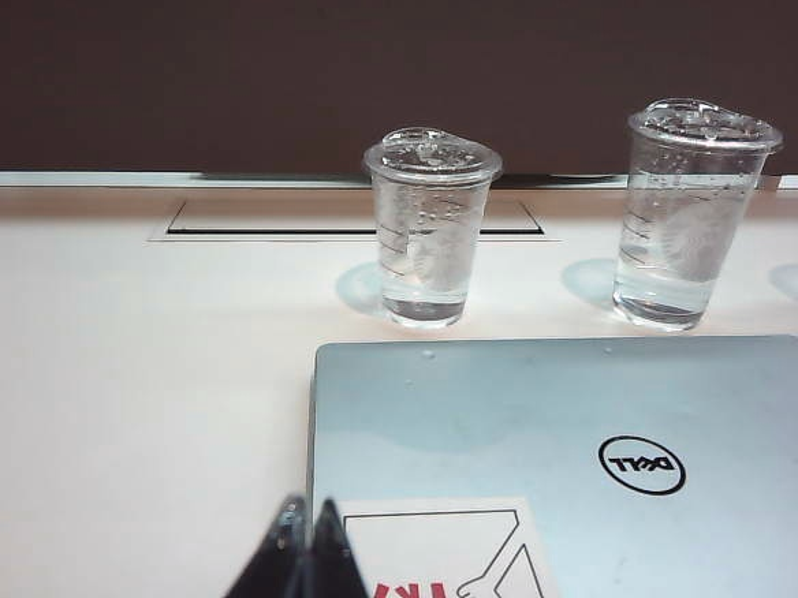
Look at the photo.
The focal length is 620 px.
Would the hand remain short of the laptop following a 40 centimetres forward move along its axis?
no

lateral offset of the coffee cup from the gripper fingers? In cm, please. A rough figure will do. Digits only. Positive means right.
5

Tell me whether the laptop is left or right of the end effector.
right

